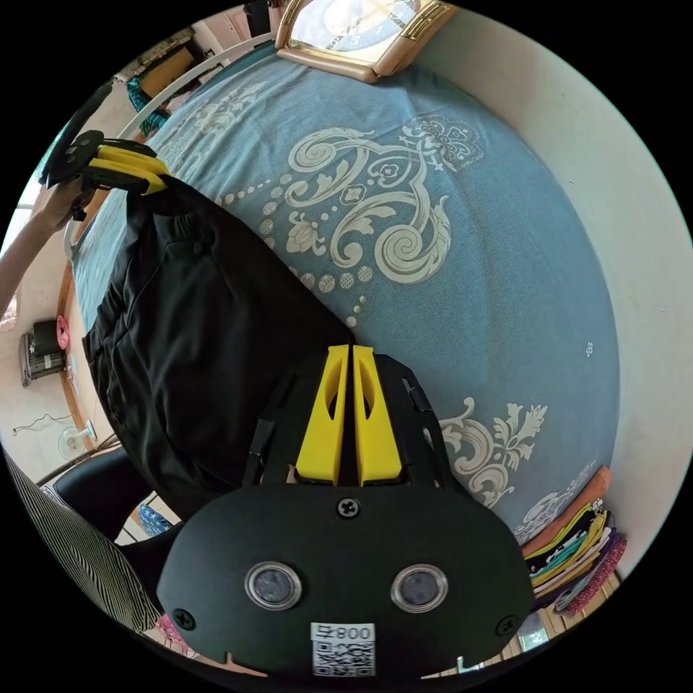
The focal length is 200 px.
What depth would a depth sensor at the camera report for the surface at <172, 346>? Approx. 17.9 cm
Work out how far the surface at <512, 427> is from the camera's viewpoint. Approx. 18.7 cm
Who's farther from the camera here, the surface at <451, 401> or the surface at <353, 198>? The surface at <451, 401>
